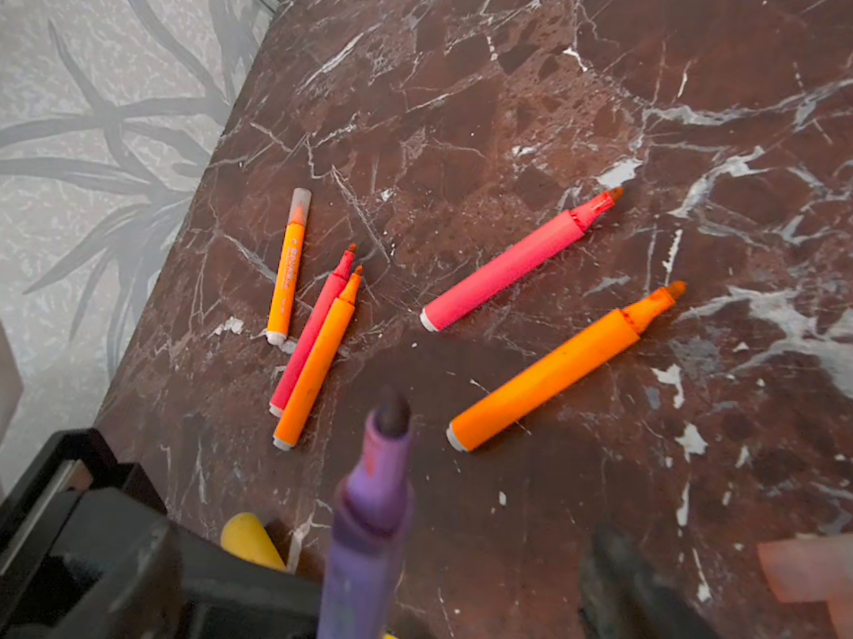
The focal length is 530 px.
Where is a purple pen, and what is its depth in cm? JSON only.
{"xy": [367, 552], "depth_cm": 9.9}
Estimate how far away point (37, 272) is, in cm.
62.4
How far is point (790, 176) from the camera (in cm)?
21.6
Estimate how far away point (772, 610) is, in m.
0.166
